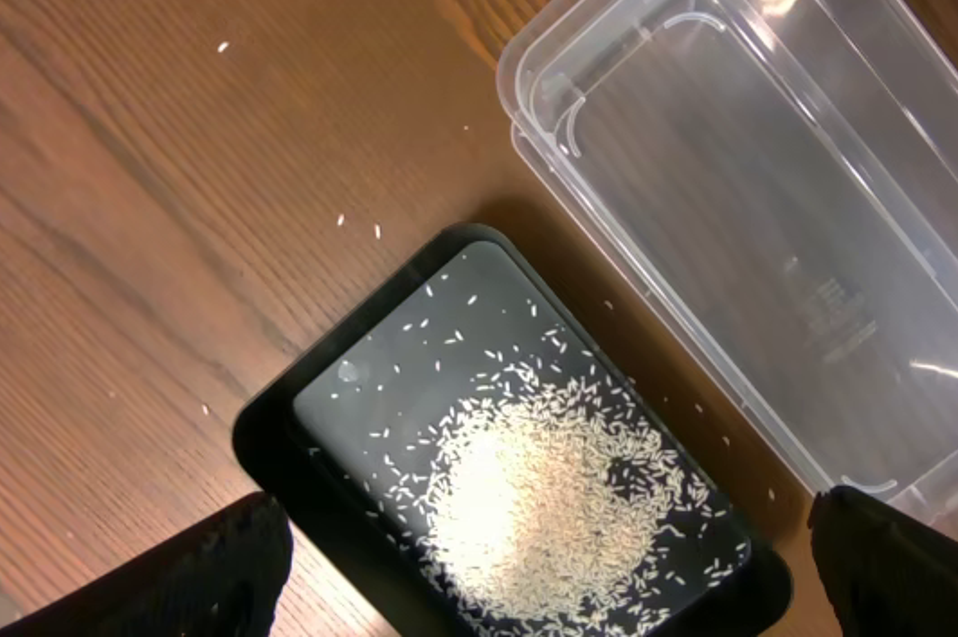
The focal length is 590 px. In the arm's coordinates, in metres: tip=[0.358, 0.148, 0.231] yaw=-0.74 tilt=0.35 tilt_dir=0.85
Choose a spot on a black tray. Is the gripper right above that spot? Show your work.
Black tray: at (303, 457)
Going straight down, the gripper lands at: (547, 328)
Offset right in the picture ≈ -0.144 m
Offset up in the picture ≈ -0.080 m
Picture right, in the arm's axes = (cos(yaw), sin(yaw)) = (cos(-0.74), sin(-0.74)) = (0.738, -0.674)
Picture up, in the arm's axes = (-sin(yaw), cos(yaw)) = (0.674, 0.738)
Move = offset right × picture right + offset up × picture up = -0.144 × (0.738, -0.674) + (-0.080) × (0.674, 0.738) = (-0.160, 0.038) m
Target = tip + move = (0.358, 0.148) + (-0.160, 0.038) = (0.198, 0.186) m
Length of the move = √((-0.160)² + 0.038²) = 0.164 m
Lined up (within 0.02 m)? 0.164 ≥ 0.02, so no
